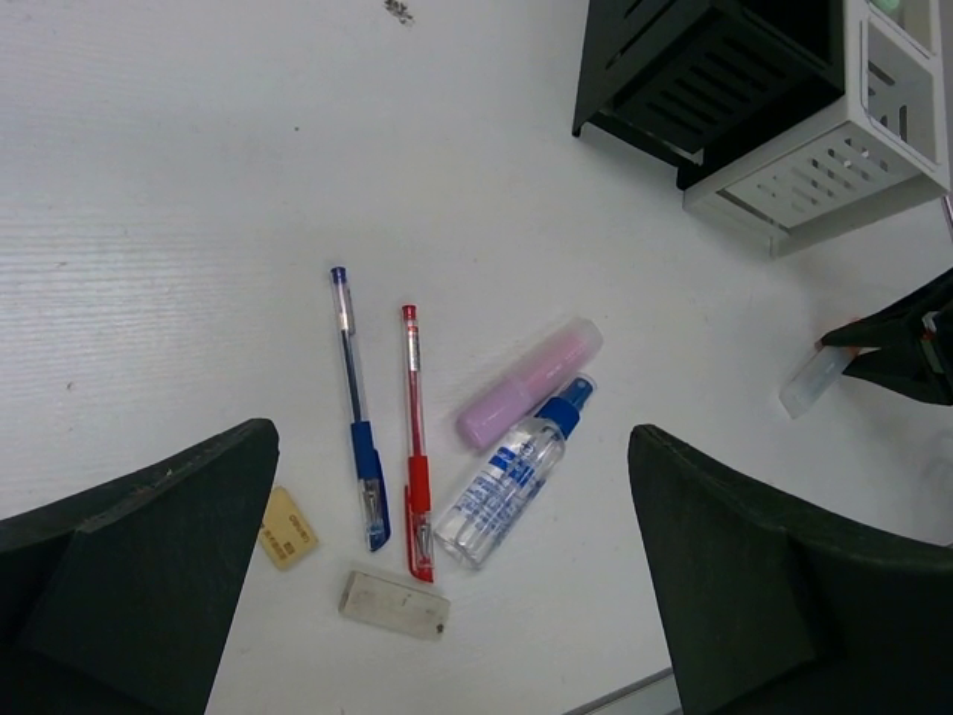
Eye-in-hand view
### Tell me the distance from the viewpoint to the beige eraser at pixel [286, 535]. I need it in mm.
267 mm

### Tell me the distance from the viewpoint to the red pen at pixel [419, 472]. I need it in mm.
305 mm

### Tell me the distance from the viewpoint to the pink marker at pixel [547, 368]. I need it in mm.
344 mm

### Tell me the distance from the viewpoint to the blue pen at pixel [362, 440]. I need it in mm.
295 mm

